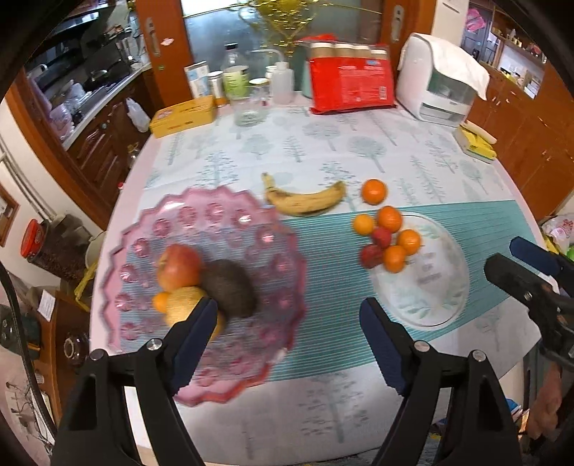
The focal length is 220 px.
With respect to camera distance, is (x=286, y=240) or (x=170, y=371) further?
(x=286, y=240)

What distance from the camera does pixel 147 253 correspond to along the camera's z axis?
0.926ft

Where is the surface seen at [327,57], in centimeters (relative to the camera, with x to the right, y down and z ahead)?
(10.0, -45.2, 38.9)

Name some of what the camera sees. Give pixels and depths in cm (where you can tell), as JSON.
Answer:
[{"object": "avocado", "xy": [230, 287], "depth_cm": 23.9}, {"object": "pink scalloped dish", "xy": [201, 229], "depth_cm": 30.9}, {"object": "clear glass plate", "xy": [441, 287]}, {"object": "lone tangerine", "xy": [374, 191], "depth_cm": 33.6}, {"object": "apple", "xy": [179, 265], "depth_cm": 24.9}, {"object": "banana", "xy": [305, 201], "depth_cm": 32.6}]

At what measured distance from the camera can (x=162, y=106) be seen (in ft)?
5.33

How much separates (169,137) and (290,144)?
33.8 cm

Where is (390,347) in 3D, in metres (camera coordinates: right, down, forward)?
(0.042, 0.042, 0.075)

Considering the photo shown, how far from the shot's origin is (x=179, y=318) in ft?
0.66

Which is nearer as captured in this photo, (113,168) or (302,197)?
(302,197)

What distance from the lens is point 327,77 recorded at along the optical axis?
42.8cm

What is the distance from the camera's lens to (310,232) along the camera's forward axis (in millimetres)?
336

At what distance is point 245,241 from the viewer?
0.972 feet

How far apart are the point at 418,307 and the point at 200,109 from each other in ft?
2.09

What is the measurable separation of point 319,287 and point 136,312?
25.8cm

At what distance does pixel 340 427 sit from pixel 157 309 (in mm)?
283

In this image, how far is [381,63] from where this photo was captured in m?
0.43

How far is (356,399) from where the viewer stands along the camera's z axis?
0.22 meters
